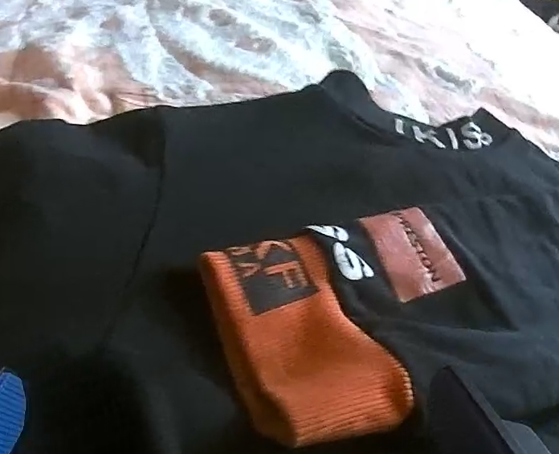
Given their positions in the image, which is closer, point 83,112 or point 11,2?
point 83,112

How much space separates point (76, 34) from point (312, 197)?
0.217 meters

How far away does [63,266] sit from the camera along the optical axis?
6.51 inches

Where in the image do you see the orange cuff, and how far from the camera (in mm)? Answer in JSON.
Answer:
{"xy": [308, 360], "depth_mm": 171}

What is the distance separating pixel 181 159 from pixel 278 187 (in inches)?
1.83

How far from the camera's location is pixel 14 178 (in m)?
0.178

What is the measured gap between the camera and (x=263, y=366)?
166 mm

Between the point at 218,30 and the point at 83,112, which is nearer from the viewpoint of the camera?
the point at 83,112

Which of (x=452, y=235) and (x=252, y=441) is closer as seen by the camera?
(x=252, y=441)

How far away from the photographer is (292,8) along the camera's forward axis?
0.442 meters

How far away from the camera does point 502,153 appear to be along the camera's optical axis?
12.64 inches

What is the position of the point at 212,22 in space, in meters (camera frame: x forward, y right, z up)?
(0.375, -0.051, 0.166)

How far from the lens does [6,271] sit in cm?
15.7

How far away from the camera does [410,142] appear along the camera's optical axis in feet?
0.961

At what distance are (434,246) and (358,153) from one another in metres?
0.070

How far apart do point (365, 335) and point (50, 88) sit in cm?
20.5

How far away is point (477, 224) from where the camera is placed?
10.09 inches

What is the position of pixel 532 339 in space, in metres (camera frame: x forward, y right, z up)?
(0.209, 0.121, -0.052)
